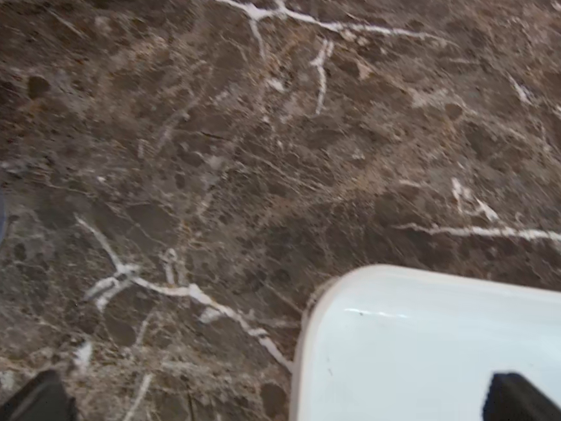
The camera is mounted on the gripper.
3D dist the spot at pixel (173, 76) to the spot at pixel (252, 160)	3.3 inches
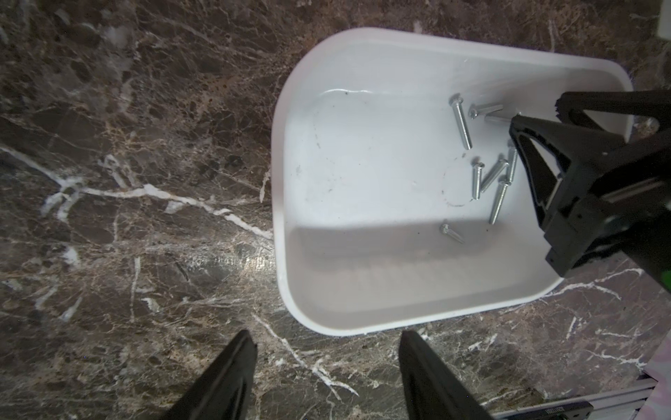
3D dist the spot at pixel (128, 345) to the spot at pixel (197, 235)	4.1 inches
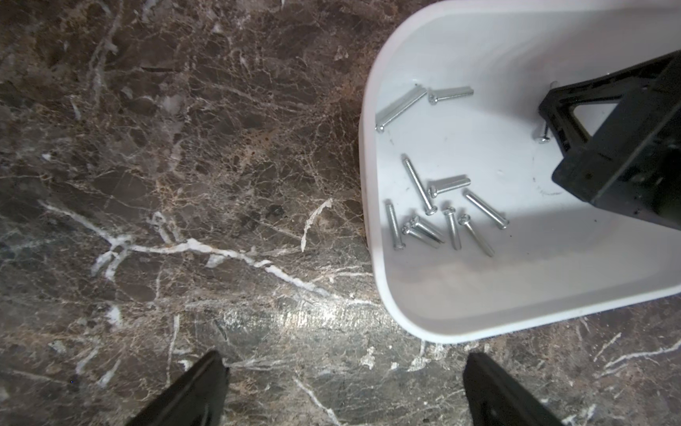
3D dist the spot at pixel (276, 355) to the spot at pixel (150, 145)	6.1 inches
